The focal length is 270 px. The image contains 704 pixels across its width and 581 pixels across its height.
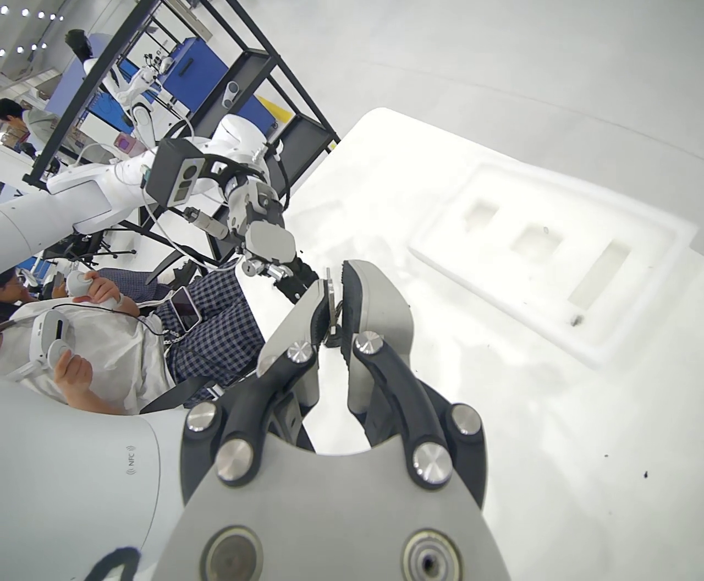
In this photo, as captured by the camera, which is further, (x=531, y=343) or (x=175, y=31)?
(x=175, y=31)

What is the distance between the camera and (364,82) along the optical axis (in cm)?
171.1

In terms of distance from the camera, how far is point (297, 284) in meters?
0.307

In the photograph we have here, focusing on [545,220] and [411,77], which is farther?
[411,77]

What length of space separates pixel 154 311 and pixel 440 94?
1.664 m

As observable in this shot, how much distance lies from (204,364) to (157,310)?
0.318m

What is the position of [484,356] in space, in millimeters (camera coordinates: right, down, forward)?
(204, 113, 374)

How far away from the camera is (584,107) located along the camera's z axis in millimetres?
938

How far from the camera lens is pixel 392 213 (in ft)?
1.764

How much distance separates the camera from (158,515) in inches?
12.28

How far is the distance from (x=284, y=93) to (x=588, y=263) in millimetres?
1336

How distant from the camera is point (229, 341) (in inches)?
29.50

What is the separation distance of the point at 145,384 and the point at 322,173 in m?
0.809

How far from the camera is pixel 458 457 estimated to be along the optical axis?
6.1 cm

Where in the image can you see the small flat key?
(330, 299)

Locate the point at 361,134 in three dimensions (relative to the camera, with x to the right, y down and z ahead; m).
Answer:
(0.044, -0.375, 0.671)

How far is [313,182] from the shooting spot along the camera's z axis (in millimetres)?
711
